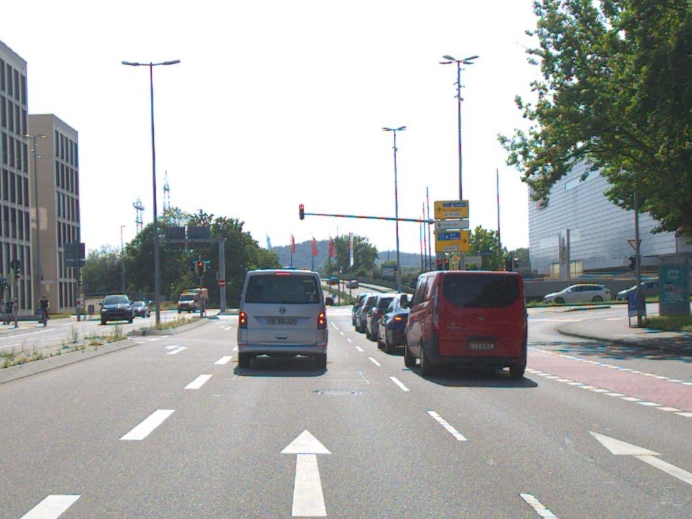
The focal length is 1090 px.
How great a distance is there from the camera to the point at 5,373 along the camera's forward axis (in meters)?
18.1

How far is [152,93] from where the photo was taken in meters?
43.4

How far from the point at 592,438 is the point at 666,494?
3.25 meters

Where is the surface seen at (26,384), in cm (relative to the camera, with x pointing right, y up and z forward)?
(-520, -194, 1751)

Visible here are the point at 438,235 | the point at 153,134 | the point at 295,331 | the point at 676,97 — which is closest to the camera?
the point at 295,331

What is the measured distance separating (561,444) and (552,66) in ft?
96.1

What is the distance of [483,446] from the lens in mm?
10860

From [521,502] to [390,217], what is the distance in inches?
2156

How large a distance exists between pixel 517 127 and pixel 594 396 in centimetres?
2686

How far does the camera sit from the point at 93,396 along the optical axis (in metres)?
15.6

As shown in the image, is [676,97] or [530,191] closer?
[676,97]

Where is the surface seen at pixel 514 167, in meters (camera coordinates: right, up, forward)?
(6.57, 3.44, 42.82)

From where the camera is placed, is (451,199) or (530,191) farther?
(451,199)

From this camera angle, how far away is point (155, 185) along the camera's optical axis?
4337 centimetres

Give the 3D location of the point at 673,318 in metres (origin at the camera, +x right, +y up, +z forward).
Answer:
(13.11, -2.24, 43.79)

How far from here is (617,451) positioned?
10.6 m

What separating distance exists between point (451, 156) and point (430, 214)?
331 centimetres

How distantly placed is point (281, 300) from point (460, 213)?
41572 millimetres

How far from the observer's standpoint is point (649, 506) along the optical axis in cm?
794

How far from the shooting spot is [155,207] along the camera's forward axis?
43.3 meters

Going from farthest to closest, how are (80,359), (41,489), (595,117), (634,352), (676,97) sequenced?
(595,117) > (634,352) > (676,97) > (80,359) > (41,489)

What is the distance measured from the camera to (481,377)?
20.0m

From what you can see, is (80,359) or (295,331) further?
(80,359)
